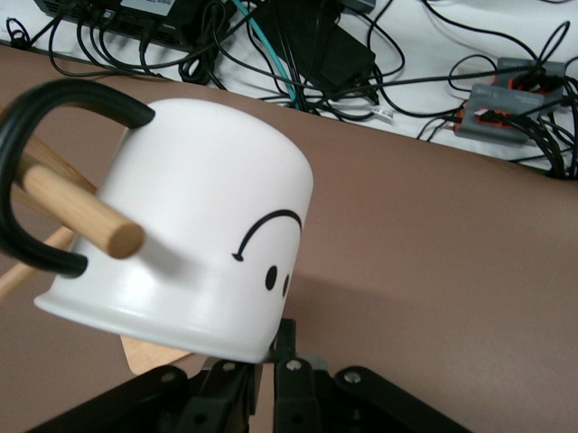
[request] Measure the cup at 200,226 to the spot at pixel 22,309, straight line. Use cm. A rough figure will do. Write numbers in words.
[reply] forty centimetres
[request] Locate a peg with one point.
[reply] 86,217
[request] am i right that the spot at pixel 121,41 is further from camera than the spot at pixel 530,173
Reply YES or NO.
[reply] YES
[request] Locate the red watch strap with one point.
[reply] no red watch strap in this image
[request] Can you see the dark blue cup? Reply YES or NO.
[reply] NO
